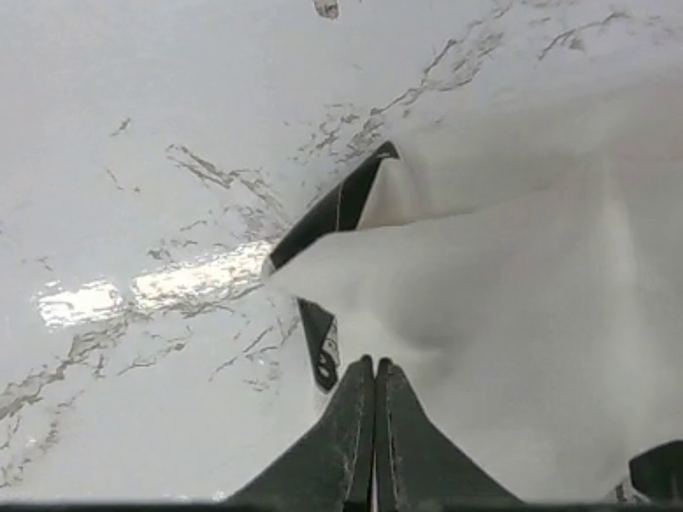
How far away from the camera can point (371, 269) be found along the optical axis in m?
0.18

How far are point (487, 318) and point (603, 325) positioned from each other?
0.03m

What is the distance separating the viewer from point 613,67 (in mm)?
177

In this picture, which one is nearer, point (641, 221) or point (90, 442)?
point (641, 221)

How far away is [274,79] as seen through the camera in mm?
181

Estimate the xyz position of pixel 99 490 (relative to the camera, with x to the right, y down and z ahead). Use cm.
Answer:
(-7.7, 7.4, 21.8)

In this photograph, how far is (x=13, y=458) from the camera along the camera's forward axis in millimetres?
216

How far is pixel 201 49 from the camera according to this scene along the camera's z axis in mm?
180

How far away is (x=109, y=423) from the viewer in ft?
0.69

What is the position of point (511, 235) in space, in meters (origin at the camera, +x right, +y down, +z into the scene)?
(0.046, -0.005, 0.184)

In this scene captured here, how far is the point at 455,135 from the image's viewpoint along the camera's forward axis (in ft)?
0.60

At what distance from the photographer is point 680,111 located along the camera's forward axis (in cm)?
17.8

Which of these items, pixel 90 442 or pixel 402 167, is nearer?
pixel 402 167

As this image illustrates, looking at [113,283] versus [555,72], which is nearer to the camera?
[555,72]

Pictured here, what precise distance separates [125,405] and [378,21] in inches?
5.23

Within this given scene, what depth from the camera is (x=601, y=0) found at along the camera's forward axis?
173 millimetres

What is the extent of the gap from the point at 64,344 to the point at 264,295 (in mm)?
61

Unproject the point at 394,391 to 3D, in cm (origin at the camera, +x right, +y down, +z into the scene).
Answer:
(1.0, 2.5, 12.3)

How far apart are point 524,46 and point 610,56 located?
0.02m

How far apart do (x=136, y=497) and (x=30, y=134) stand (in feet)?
0.38

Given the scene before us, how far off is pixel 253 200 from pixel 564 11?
0.10m
